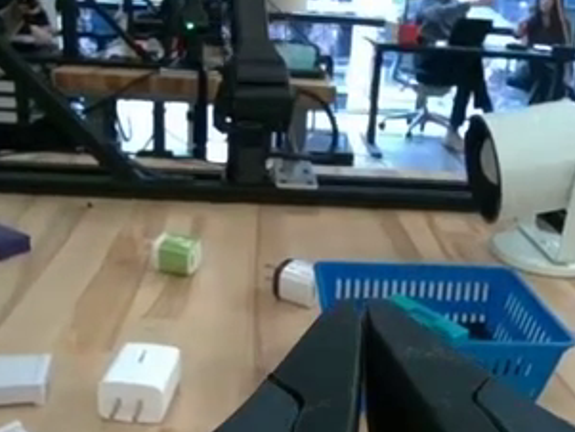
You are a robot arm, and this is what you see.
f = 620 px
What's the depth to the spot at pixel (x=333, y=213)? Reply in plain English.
Looking through the camera, the spot at pixel (x=333, y=213) is about 738 millimetres away.

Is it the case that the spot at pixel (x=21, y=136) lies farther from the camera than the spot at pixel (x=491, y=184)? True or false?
True

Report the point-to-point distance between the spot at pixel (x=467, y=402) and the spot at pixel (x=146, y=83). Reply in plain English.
Straight-line distance, the spot at pixel (x=467, y=402) to the spot at pixel (x=146, y=83): 1703 millimetres.

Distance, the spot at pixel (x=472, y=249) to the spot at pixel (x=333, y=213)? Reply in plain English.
The 3D distance between the spot at pixel (x=472, y=249) and the spot at pixel (x=333, y=213) comes to 169 millimetres.

